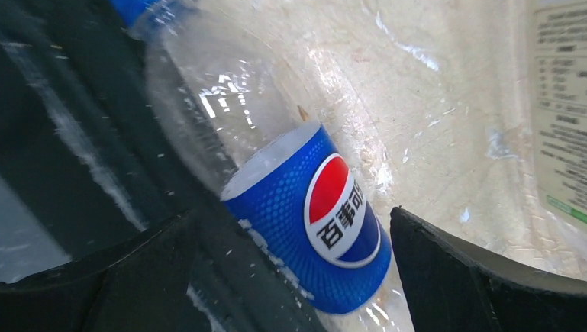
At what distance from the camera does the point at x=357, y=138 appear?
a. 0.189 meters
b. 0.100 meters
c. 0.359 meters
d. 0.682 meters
a
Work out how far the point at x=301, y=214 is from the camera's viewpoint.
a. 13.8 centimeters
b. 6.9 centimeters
a
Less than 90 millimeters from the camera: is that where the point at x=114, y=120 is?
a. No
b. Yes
a
